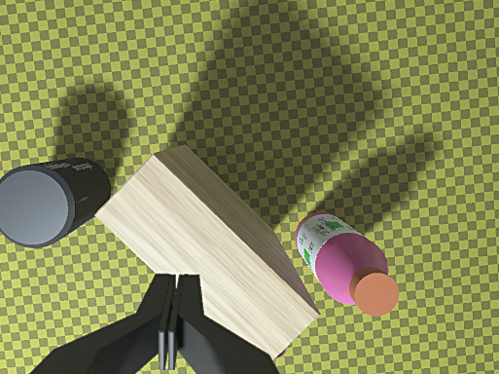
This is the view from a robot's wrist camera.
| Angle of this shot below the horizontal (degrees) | 82 |
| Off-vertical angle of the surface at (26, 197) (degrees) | 90 |
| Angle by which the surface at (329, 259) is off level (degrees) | 68 |
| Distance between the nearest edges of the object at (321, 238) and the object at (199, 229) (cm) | 2.2 |
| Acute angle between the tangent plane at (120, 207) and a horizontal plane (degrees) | 0 |
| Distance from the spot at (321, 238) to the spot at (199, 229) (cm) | 16.8 |
